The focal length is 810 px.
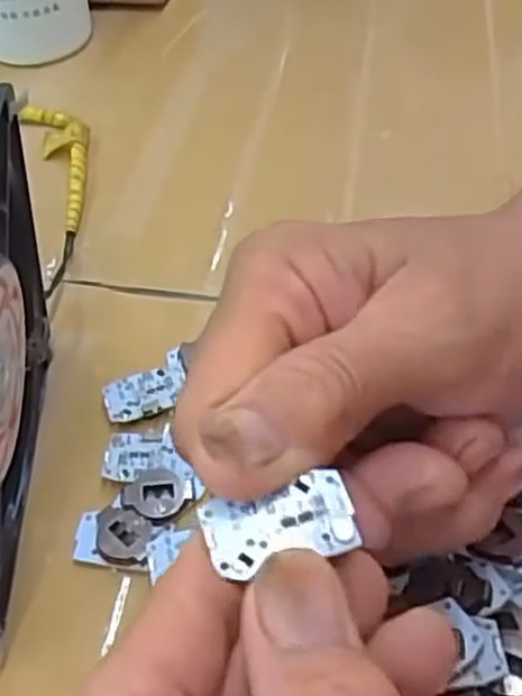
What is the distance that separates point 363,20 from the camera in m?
0.553

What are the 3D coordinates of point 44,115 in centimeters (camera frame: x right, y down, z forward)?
(-11.2, -12.0, 39.7)

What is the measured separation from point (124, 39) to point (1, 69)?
7.4 cm

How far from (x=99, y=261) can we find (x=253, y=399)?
6.99 inches

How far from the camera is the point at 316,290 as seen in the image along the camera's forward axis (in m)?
0.193

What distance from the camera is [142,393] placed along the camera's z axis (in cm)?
28.5

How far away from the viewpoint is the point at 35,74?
43.0cm

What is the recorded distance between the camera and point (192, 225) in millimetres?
347

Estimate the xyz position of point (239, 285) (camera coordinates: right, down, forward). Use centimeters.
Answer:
(-0.6, -1.5, 19.5)

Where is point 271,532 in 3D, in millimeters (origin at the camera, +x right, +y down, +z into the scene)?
(1, 35, 166)

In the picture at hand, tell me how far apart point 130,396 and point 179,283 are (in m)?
0.061

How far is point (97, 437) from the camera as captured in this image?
27.7 centimetres

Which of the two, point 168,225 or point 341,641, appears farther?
point 168,225

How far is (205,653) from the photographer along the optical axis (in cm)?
14.6

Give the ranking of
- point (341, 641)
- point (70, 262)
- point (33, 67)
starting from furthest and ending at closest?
point (33, 67), point (70, 262), point (341, 641)

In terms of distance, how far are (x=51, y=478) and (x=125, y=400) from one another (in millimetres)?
36

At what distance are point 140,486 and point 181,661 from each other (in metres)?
0.123

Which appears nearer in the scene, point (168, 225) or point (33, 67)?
point (168, 225)

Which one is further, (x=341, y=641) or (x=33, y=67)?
(x=33, y=67)

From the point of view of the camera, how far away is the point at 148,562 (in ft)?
0.807

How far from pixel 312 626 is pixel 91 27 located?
40.5 centimetres

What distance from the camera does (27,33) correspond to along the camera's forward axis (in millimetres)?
420

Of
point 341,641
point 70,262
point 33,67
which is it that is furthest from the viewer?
point 33,67
